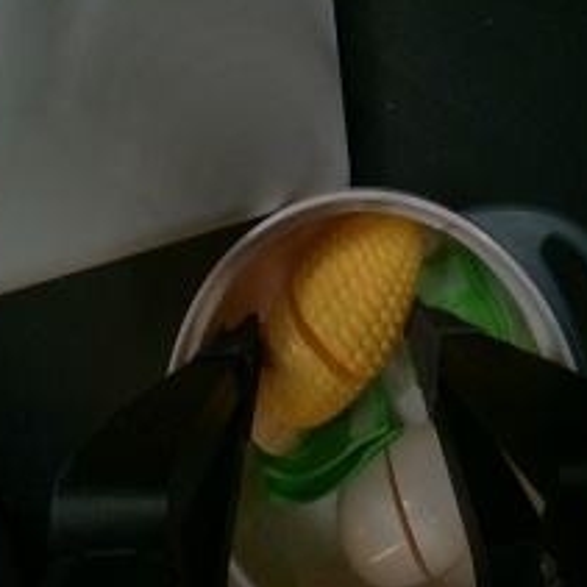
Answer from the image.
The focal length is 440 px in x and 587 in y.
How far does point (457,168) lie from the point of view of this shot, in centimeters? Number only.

15.6

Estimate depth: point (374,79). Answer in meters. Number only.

0.158

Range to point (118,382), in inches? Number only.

8.3

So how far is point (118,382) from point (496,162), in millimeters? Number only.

179

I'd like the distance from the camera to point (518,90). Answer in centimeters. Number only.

14.8

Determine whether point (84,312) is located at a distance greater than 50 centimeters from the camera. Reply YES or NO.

NO

